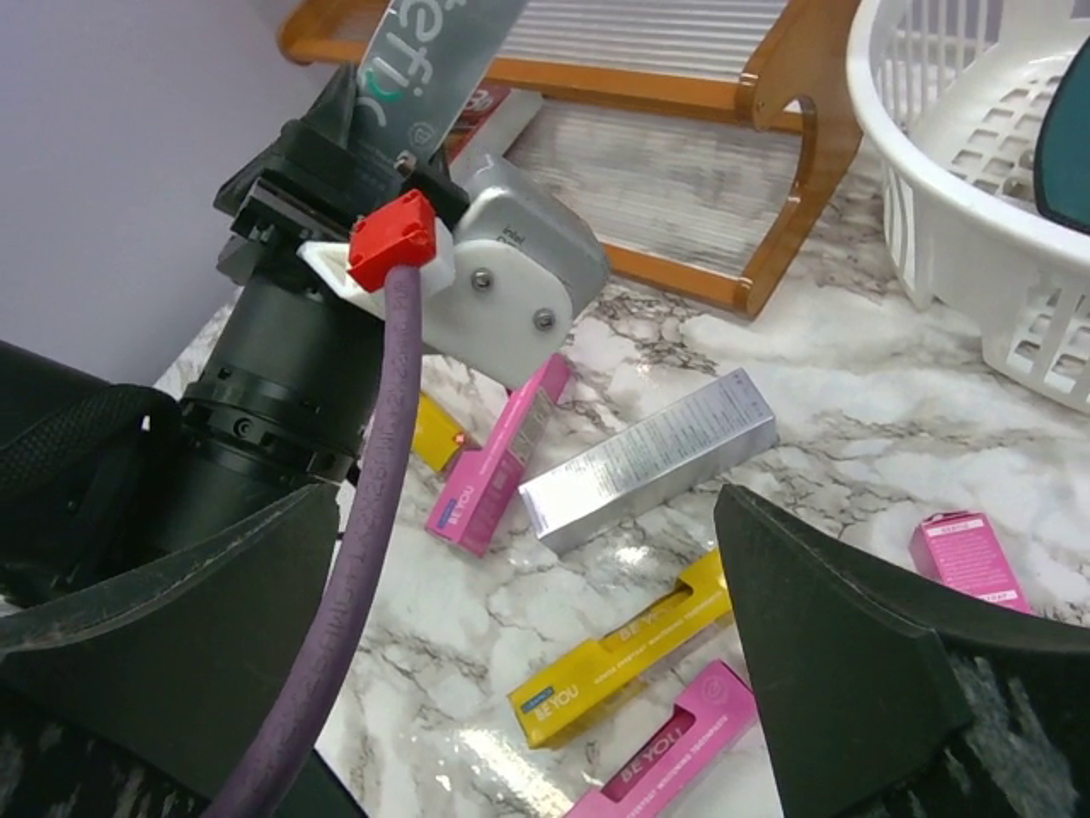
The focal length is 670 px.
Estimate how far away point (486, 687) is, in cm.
43.9
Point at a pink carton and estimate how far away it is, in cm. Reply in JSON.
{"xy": [482, 484], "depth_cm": 46.8}
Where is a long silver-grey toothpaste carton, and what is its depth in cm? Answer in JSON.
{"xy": [717, 426], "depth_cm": 42.1}
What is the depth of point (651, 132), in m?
0.61
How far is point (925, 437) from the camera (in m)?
0.41
